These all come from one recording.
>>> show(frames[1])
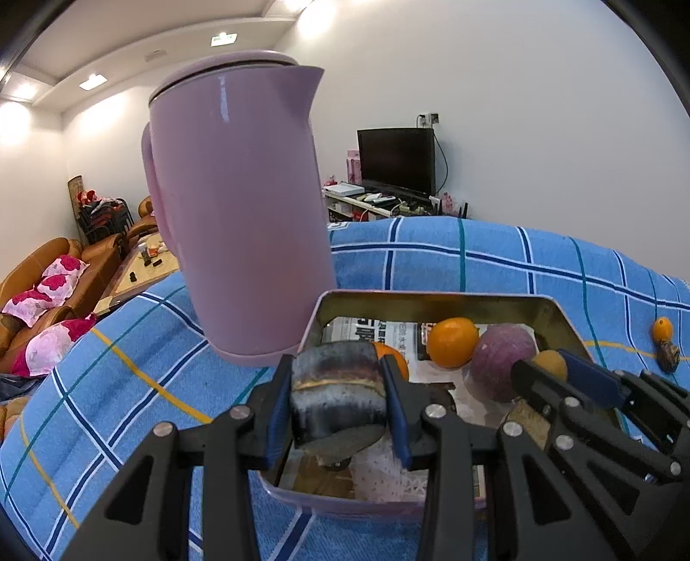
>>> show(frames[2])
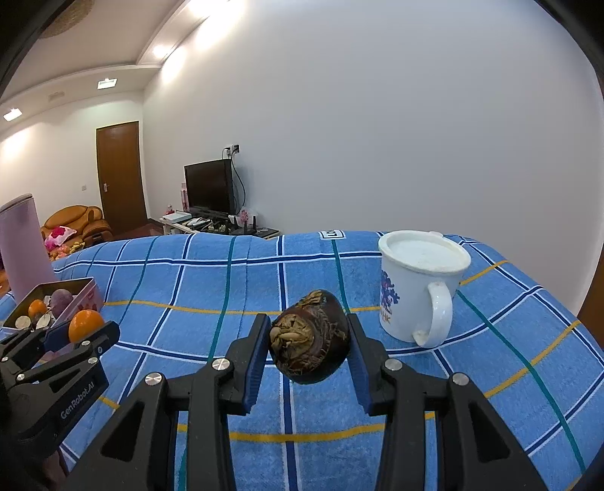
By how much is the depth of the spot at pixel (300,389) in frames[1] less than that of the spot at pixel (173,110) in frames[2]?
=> 204.7 cm
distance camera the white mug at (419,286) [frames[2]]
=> 18.9 cm
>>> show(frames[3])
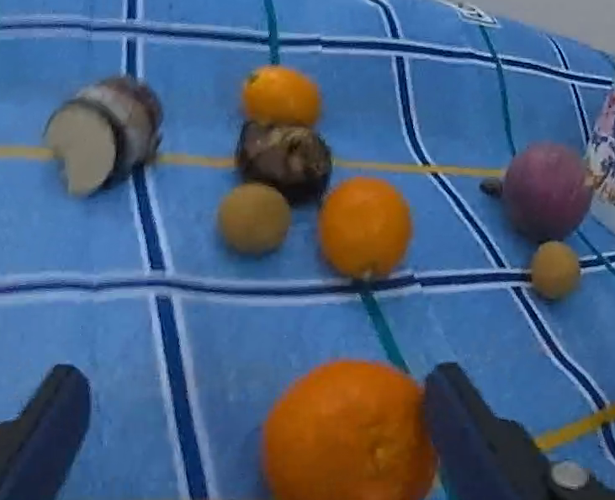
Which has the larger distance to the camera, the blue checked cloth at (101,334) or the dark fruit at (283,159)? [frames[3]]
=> the dark fruit
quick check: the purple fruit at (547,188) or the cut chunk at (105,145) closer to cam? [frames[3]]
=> the cut chunk
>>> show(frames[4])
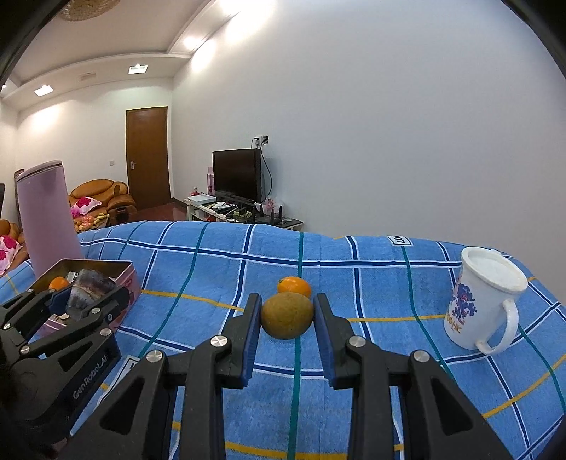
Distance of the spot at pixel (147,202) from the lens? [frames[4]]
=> 364.2 cm
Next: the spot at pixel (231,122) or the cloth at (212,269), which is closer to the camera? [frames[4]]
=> the cloth at (212,269)
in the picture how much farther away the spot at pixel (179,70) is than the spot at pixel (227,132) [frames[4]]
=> 72.6 cm
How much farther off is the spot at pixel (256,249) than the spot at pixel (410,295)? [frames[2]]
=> 13.7 cm
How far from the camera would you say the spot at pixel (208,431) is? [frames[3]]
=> 13.9 cm
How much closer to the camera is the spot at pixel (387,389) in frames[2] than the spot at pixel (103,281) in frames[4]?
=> 5.5 cm
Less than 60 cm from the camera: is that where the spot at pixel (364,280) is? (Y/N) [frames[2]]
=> Y
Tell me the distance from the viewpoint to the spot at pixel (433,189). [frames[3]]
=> 26.4 cm
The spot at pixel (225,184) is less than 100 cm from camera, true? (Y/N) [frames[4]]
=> N
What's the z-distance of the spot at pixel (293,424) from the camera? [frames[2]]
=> 14.3 cm
